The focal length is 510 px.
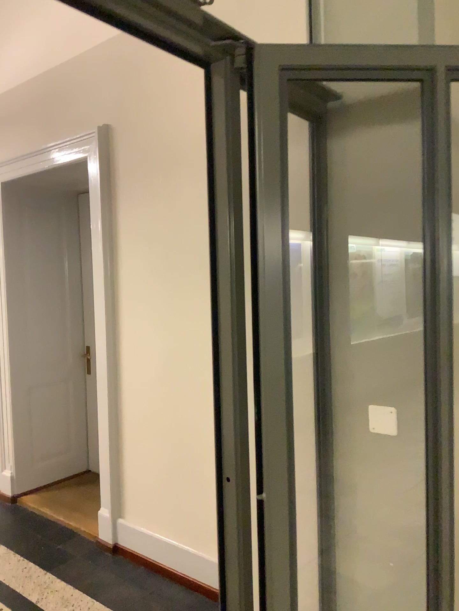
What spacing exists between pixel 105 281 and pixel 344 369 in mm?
2098

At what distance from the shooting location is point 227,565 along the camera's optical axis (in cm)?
126

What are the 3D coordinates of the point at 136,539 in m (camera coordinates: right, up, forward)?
(-0.53, -1.39, 2.93)

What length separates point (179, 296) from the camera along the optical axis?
2.68 metres

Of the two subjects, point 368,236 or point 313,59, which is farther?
point 368,236

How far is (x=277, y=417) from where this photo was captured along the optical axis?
1.11m

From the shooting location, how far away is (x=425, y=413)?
3.81ft

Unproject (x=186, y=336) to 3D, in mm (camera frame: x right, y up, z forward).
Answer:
(-221, -198, 2664)

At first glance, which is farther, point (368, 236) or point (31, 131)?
point (31, 131)

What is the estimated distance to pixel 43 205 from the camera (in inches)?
156

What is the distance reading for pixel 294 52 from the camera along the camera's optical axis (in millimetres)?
1084

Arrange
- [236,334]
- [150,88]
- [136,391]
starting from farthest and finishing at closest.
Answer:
[136,391]
[150,88]
[236,334]

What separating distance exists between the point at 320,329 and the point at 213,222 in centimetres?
37

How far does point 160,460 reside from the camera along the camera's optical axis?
282 cm

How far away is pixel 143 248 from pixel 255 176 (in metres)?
1.78

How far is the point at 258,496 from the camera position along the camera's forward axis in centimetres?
116

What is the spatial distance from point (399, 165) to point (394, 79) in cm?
36

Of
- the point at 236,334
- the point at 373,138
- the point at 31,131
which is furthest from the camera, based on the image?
the point at 31,131

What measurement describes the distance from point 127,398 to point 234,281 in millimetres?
1952

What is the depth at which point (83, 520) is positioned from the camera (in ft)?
11.0

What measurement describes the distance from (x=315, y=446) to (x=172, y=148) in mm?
1940

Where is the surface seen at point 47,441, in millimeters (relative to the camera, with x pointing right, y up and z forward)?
(-1428, -1130, 4012)

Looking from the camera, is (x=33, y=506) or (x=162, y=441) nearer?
(x=162, y=441)
